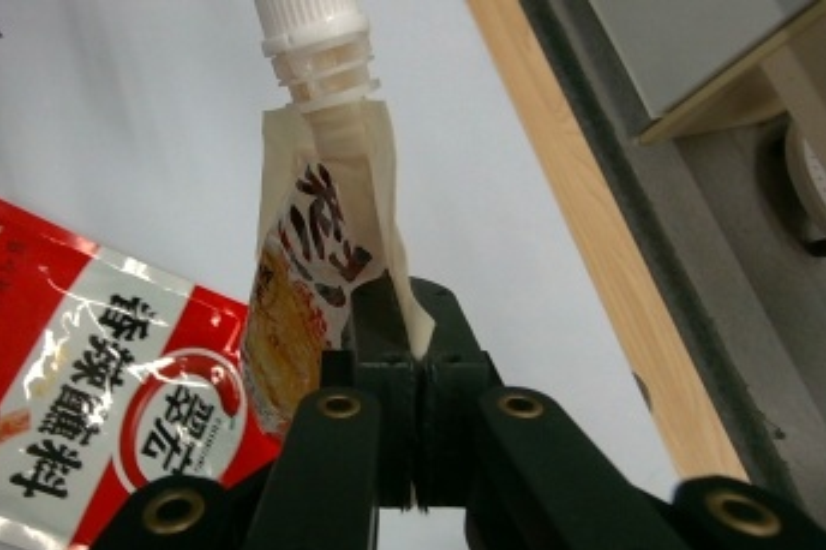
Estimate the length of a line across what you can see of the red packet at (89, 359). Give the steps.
Real size: about 15.1 cm
Edges: (12, 541), (132, 261)
Size in the image = sqrt((132 - 12)^2 + (541 - 261)^2) = 305 px
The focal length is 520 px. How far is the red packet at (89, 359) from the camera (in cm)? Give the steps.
Depth = focal length * real size / size in the image = 520 * 15.1 / 305 = 25.7 cm
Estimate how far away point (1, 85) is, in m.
0.321
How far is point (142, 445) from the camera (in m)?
0.276
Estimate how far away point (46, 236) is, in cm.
28.9
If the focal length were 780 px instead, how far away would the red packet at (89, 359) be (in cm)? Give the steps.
Depth = focal length * real size / size in the image = 780 * 15.1 / 305 = 38.6 cm
